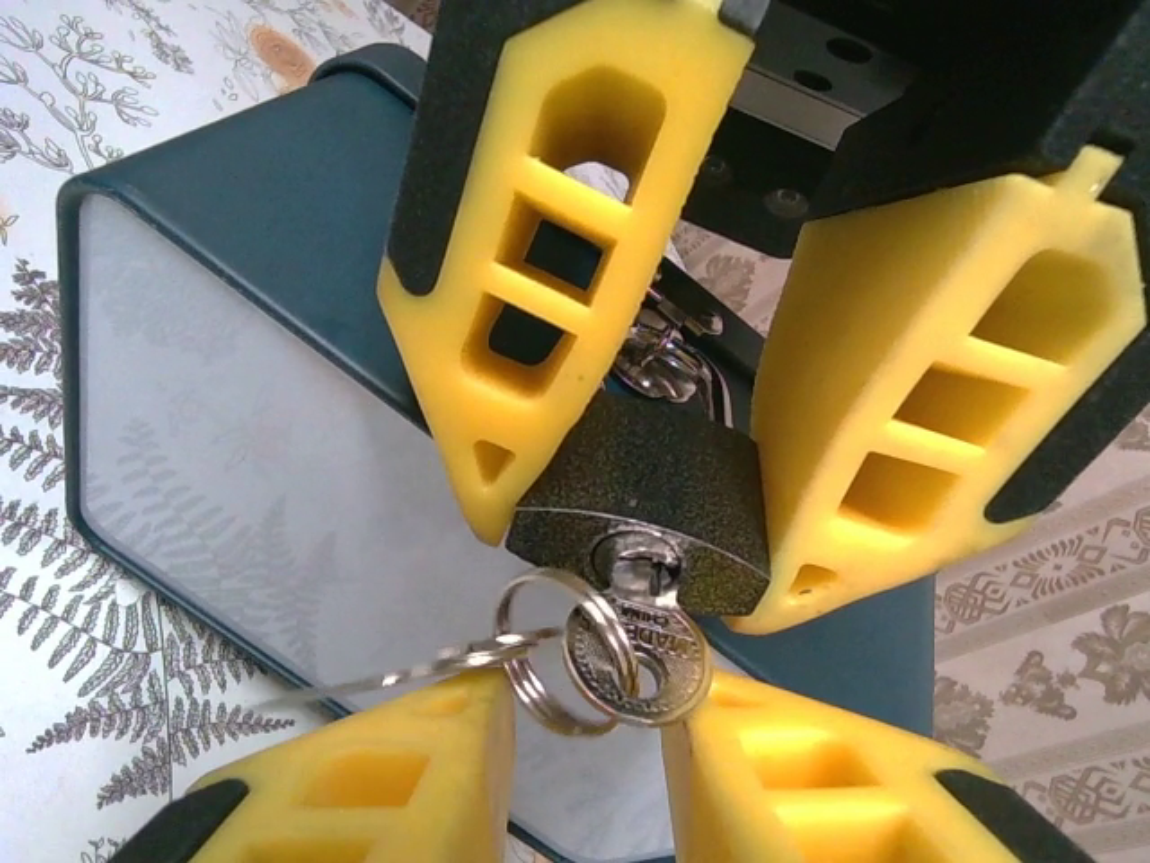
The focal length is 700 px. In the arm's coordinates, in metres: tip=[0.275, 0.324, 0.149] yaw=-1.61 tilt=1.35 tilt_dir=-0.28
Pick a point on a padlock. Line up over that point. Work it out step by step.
Padlock: pixel (629, 482)
Where the gripper would land: (589, 698)
Error right in the image ≈ -0.015 m (measured parallel to the ground, though from here the point appears right of the landing spot)
Error up in the image ≈ 0.015 m
Image right, in the arm's axes = (cos(yaw), sin(yaw)) = (cos(-1.61), sin(-1.61)) = (-0.039, -0.999)
Image up, in the arm's axes = (-sin(yaw), cos(yaw)) = (0.999, -0.039)
Move = error right · image right + error up · image up = -0.015 · (-0.039, -0.999) + 0.015 · (0.999, -0.039) = (0.016, 0.014) m
New position = tip + move = (0.275, 0.324) + (0.016, 0.014) = (0.291, 0.338) m
Length of the move = √(0.016² + 0.014²) = 0.021 m
Lined up before the move (within 0.02 m)? 0.021 ≥ 0.02, so no
